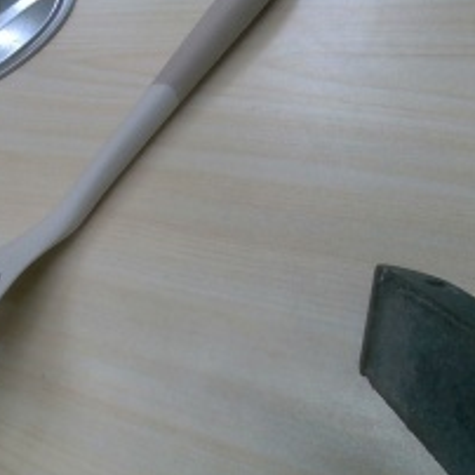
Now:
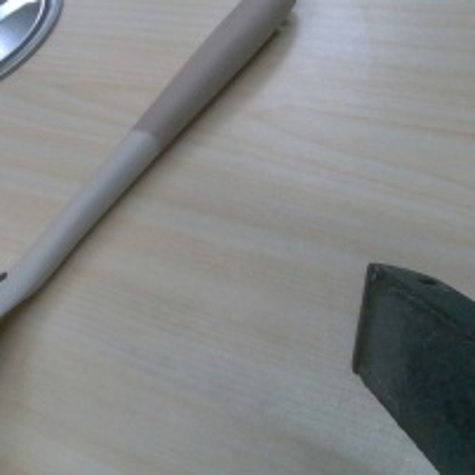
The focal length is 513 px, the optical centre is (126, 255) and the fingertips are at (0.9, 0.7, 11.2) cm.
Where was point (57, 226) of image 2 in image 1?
[85, 177]
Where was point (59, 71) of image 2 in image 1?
[79, 48]
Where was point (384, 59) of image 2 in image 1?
[389, 1]
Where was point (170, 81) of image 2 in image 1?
[183, 39]
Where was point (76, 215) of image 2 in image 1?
[102, 165]
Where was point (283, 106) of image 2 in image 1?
[293, 53]
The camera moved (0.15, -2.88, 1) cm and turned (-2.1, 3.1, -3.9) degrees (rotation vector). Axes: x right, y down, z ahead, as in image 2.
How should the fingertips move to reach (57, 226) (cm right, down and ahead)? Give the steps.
In image 1: (85, 177)
Lens distortion: small
Corrected for the turn = (85, 177) rotated by (2.1, -3.1, 3.9) degrees = (63, 154)
Disparity in y = 154 - 226 = -72 px
Pixels from centre = 154 - 255 = -101 px
Depth = (focal length * move down - pixels from centre * move ahead) / disparity = (513 * (-2.88) - (-101) * 1) / (-72) = (-1477.44 - (-101)) / (-72) = -1376.44 / (-72) = 19.1 cm
Right of the camera = (x - centre x) * depth / focal length = (57 - 126) * 19.1 / 513 = -2.6 cm
Down from the camera = (y - centre y) * depth / focal length = (226 - 255) * 19.1 / 513 = -1.1 cm
Offset = (right, down, depth) - fingertips = (-2.6, -1.1, 19.1) - (0.9, 0.7, 11.2) = (-3.5, -1.8, 7.9) cm
Between the fingers? no
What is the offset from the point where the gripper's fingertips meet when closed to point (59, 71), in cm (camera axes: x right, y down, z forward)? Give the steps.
In image 1: (79, 48)
Lens distortion: small
Corrected for the turn = (79, 48) rotated by (2.1, -3.1, 3.9) degrees = (65, 21)
Disparity in y = 21 - 71 = -50 px
Pixels from centre = 21 - 255 = -234 px
Depth = (focal length * move down - pixels from centre * move ahead) / disparity = (513 * (-2.88) - (-234) * 1) / (-50) = (-1477.44 - (-234)) / (-50) = -1243.44 / (-50) = 24.9 cm
Right of the camera = (x - centre x) * depth / focal length = (59 - 126) * 24.9 / 513 = -3.3 cm
Down from the camera = (y - centre y) * depth / focal length = (71 - 255) * 24.9 / 513 = -8.9 cm
Offset = (right, down, depth) - fingertips = (-3.3, -8.9, 24.9) - (0.9, 0.7, 11.2) = (-4.2, -9.6, 13.7) cm
Between the fingers? no
